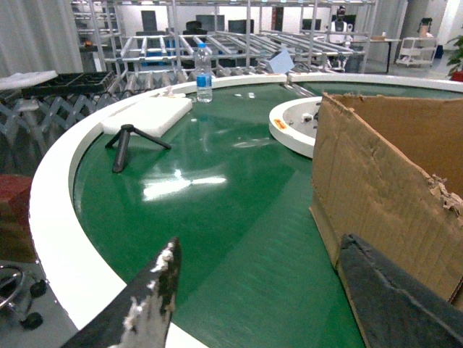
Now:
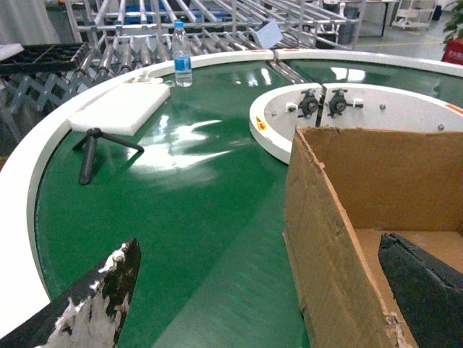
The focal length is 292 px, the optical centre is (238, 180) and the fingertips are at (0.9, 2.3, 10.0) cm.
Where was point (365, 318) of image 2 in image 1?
[407, 200]
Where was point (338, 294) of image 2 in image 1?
[377, 206]
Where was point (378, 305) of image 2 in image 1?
[421, 176]
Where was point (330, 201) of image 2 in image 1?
[363, 130]
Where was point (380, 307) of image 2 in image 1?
[422, 176]
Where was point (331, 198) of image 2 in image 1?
[364, 127]
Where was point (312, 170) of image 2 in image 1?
[342, 118]
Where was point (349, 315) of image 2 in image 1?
[390, 214]
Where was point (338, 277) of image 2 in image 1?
[376, 191]
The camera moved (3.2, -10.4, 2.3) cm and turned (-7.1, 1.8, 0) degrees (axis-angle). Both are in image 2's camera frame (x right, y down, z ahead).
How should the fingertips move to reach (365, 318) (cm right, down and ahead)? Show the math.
In image 1: (407, 200)
Lens distortion: small
Without the rotation = (407, 200) rotated by (7.1, -1.8, 0) degrees = (395, 164)
Parallax in y = 164 - 318 = -154 px
Pixels from centre = 164 - 180 = -16 px
Depth = (focal length · move down - pixels from centre · move ahead) / parallax = (292 · (-10.4) - (-16) · 2.3) / (-154) = (-3036.8 - (-36.8)) / (-154) = -3000 / (-154) = 19.5 cm
Right of the camera = (x - centre x) · depth / focal length = (365 - 238) · 19.5 / 292 = 8.5 cm
Down from the camera = (y - centre y) · depth / focal length = (318 - 180) · 19.5 / 292 = 9.2 cm
From the fingertips = (right, down, depth) - fingertips = (8.5, 9.2, 19.5) - (0.9, 2.3, 10.0) = (7.6, 6.9, 9.5) cm
Would closing now pinch that exact spot? no
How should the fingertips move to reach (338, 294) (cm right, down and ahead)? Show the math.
In image 1: (377, 206)
Lens distortion: small
Without the rotation = (377, 206) rotated by (7.1, -1.8, 0) degrees = (365, 170)
Parallax in y = 170 - 294 = -124 px
Pixels from centre = 170 - 180 = -10 px
Depth = (focal length · move down - pixels from centre · move ahead) / parallax = (292 · (-10.4) - (-10) · 2.3) / (-124) = (-3036.8 - (-23)) / (-124) = -3013.8 / (-124) = 24.3 cm
Right of the camera ≈ 8.5 cm
Down from the camera ≈ 9.6 cm
From the fingertips = (right, down, depth) - fingertips = (8.5, 9.6, 24.3) - (0.9, 2.3, 10.0) = (7.6, 7.3, 14.3) cm
Would closing now pinch that exact spot? no
